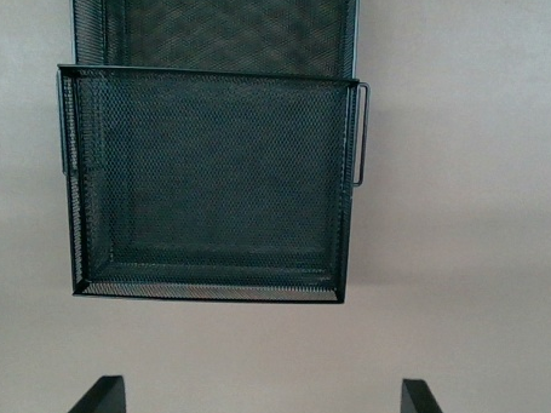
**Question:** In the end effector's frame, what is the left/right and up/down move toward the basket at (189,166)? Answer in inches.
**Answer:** 4.3 left, 3.0 up

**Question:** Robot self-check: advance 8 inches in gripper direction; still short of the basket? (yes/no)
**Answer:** yes

